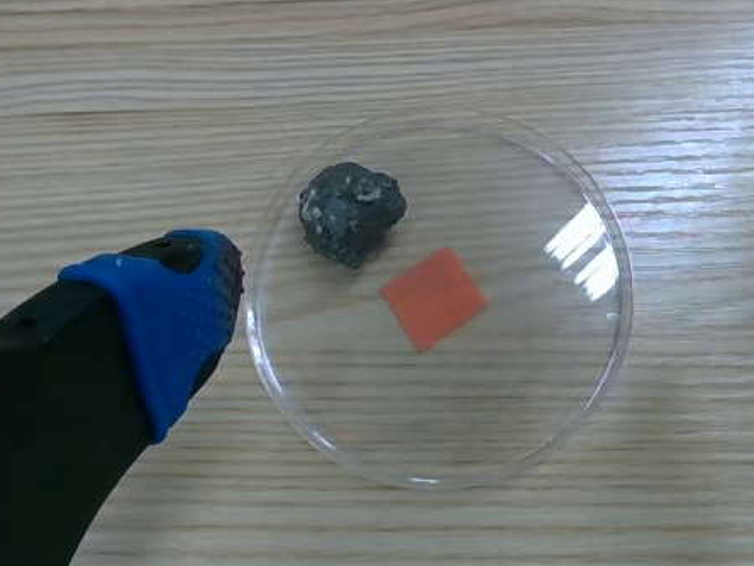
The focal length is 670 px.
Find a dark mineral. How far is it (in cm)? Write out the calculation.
Position in the image: (351, 204)
Edges: (316, 251), (375, 173)
Apparent span = √((375 − 316)² + (251 − 173)²) = 98 px
True span ≈ 2.4 cm
Distance = focal length × true span / apparent span = 670 × 2.4 / 98 = 16.4 cm
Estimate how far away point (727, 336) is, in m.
0.16
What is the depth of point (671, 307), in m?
0.17
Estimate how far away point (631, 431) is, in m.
0.16
